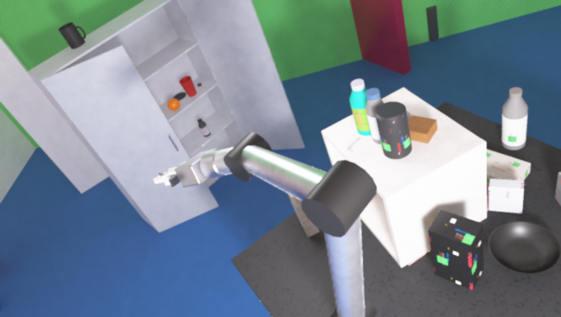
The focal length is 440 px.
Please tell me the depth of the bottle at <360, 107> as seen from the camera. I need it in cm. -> 103.3 centimeters
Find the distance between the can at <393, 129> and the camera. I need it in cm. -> 93.8 centimeters
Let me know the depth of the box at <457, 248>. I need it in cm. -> 92.1 centimeters
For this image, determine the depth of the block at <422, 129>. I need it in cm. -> 100.4 centimeters
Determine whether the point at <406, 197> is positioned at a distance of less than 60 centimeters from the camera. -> no
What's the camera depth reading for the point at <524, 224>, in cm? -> 103.9 centimeters
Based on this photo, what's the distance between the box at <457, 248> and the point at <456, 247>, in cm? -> 0.3 centimeters
